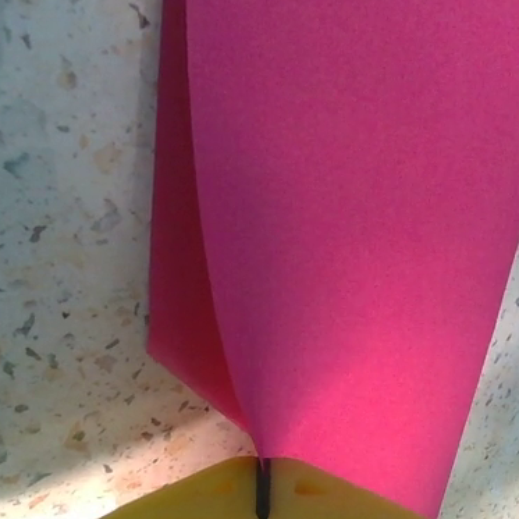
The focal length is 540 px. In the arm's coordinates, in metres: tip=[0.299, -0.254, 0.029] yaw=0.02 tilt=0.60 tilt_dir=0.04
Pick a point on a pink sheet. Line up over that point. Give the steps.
Pink sheet: pixel (376, 92)
Where the gripper would land: (211, 424)
Error right in the picture: about 0.034 m
Error up in the picture: about 0.060 m
Picture right, in the arm's axes = (cos(yaw), sin(yaw)) = (cos(0.02), sin(0.02)) = (1.000, 0.020)
Picture up, in the arm's axes = (-sin(yaw), cos(yaw)) = (-0.020, 1.000)
Move = error right * picture right + error up * picture up = 0.034 * (1.000, 0.020) + 0.060 * (-0.020, 1.000) = (0.033, 0.061) m
Target = tip + move = (0.299, -0.254) + (0.033, 0.061) = (0.332, -0.193) m
Distance to move = sqrt(0.033^2 + 0.061^2) = 0.069 m
Lined up before the move (within 0.02 m)? 0.069 >= 0.02, so no
